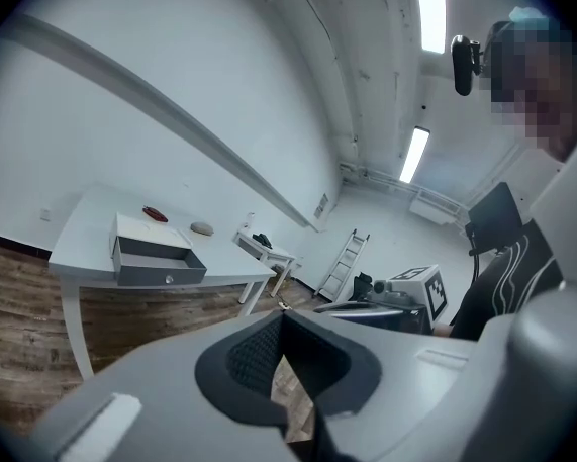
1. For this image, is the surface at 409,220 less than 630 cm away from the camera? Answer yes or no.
Yes
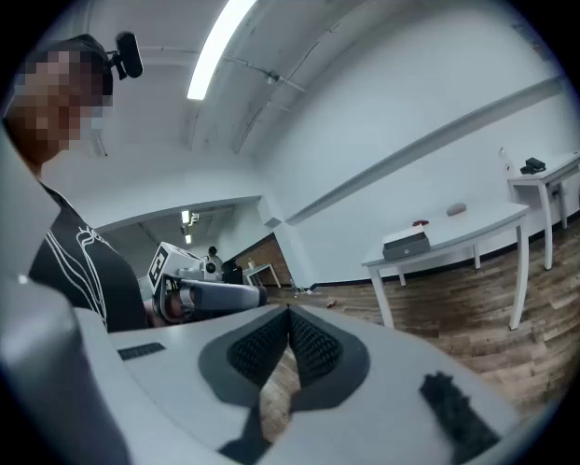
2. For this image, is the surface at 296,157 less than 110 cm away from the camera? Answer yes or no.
No
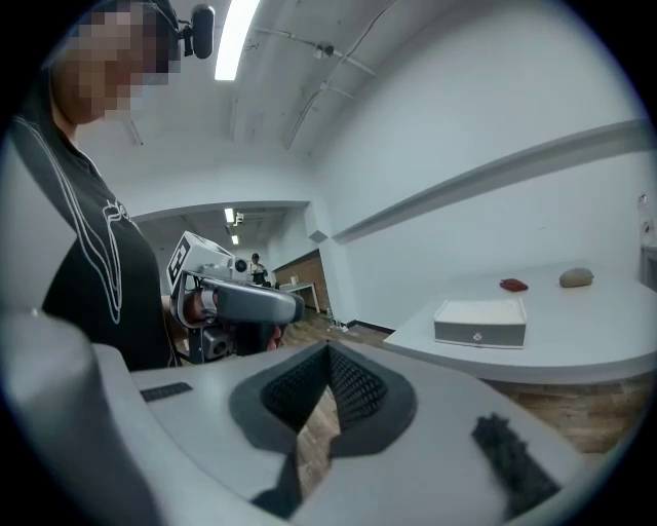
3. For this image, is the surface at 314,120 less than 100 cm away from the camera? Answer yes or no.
No
